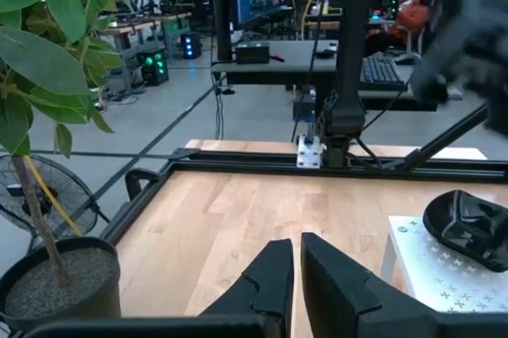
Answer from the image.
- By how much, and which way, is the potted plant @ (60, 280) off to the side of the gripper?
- 0.231 metres left, more or less.
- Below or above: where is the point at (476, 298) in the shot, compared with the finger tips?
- In the shot, the point at (476, 298) is below the finger tips.
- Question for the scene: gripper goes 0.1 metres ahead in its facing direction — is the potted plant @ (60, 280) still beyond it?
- Yes
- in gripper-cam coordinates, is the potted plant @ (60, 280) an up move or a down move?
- Down, in its own frame.
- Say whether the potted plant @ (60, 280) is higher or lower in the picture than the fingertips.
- In the picture, the potted plant @ (60, 280) appears lower than the fingertips.
